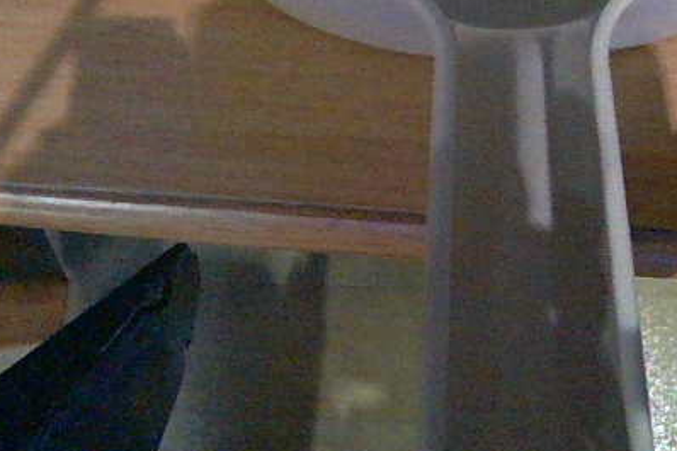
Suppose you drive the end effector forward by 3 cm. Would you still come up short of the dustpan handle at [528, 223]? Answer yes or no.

no

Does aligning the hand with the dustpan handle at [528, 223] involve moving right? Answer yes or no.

yes

